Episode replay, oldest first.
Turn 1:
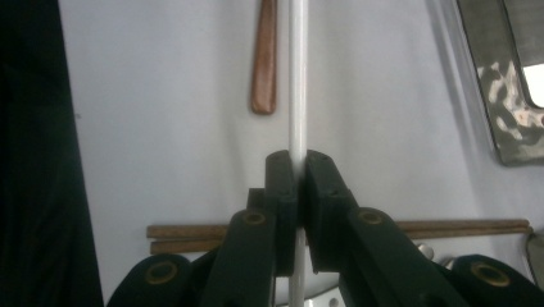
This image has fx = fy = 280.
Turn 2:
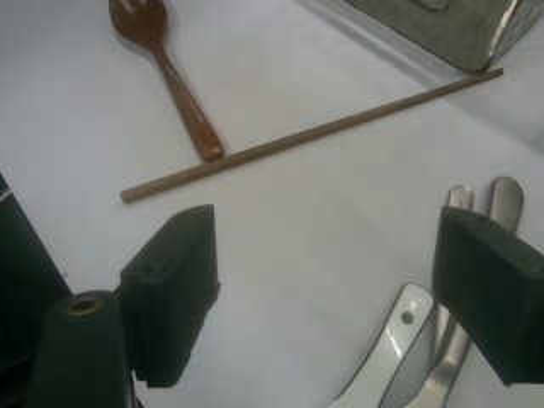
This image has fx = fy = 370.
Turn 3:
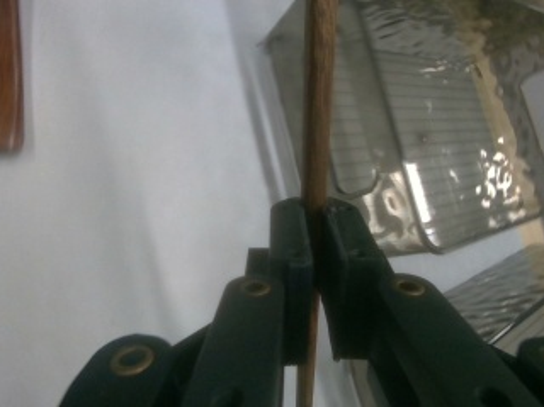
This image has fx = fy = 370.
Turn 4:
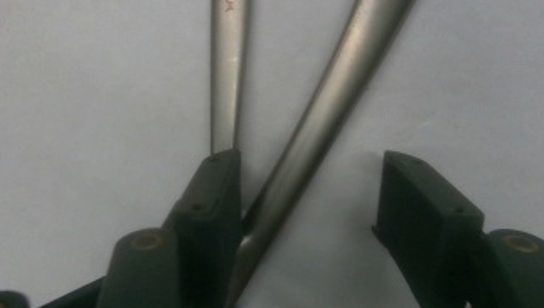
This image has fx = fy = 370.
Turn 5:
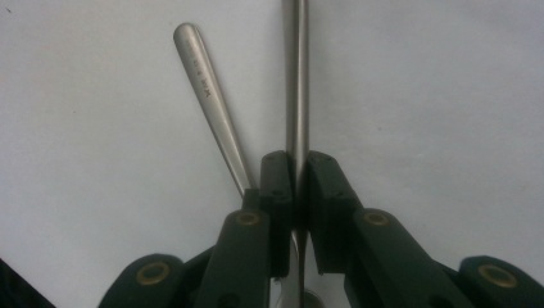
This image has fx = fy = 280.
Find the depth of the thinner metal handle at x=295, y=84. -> 3.6 inches
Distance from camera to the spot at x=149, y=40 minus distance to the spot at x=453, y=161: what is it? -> 0.8 inches
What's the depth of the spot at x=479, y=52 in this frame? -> 4.5 inches
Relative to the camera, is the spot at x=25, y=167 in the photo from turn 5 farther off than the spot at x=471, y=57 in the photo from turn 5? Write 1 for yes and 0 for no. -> 1
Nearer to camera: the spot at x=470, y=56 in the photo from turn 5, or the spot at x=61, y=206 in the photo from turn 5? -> the spot at x=470, y=56 in the photo from turn 5
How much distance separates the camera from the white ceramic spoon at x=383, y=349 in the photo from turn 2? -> 6.9 inches
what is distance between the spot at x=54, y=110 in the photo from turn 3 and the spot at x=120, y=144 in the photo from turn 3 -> 1.2 inches
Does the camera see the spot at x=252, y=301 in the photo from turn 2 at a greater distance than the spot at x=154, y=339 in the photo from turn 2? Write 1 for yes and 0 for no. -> 1
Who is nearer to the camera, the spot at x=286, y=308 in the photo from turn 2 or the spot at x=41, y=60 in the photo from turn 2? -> the spot at x=286, y=308 in the photo from turn 2
